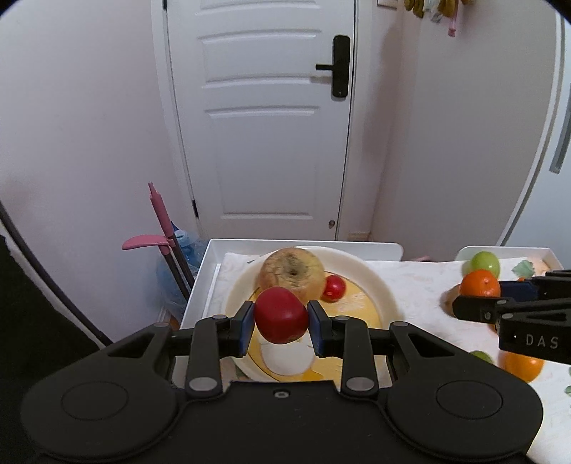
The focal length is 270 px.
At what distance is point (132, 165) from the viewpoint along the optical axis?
83.5 cm

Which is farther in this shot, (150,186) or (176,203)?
(176,203)

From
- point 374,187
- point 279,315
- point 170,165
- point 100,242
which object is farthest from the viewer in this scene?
point 374,187

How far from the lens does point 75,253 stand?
56.9cm

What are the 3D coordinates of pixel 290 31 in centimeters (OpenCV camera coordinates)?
(3.1, -84.0, 78.9)

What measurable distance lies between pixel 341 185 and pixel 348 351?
49.39 inches

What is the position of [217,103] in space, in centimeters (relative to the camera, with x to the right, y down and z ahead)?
(-28.0, -61.6, 100.5)

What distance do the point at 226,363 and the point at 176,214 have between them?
1.16 meters

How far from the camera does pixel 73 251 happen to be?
562 mm

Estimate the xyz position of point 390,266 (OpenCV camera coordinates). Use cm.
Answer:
(15.8, 2.9, 36.5)

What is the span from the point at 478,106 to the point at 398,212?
0.62 m

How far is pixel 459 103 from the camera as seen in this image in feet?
1.69

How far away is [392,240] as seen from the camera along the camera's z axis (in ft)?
3.64

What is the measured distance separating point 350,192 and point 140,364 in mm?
1313

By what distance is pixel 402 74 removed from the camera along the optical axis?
2.695 ft

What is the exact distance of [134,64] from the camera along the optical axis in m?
0.70

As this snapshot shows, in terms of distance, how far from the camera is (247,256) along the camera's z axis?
37.0 centimetres

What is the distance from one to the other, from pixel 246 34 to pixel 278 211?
89.1cm

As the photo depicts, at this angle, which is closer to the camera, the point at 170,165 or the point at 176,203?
the point at 170,165

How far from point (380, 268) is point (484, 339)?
7.39 inches

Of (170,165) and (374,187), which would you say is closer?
(170,165)

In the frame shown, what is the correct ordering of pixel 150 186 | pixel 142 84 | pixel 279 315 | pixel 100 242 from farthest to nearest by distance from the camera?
pixel 142 84 > pixel 100 242 > pixel 150 186 > pixel 279 315

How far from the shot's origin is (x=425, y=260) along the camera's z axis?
73.0cm
